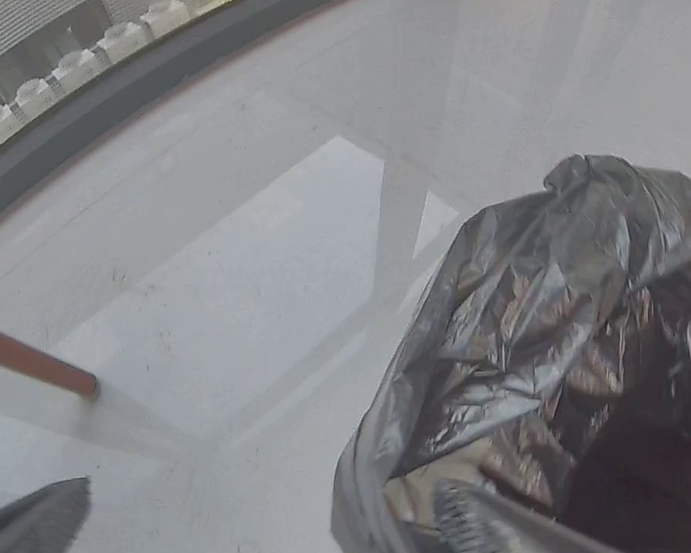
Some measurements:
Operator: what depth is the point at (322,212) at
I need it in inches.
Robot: 18.9
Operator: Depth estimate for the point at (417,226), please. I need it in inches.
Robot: 18.5
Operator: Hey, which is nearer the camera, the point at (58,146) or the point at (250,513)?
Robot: point at (250,513)
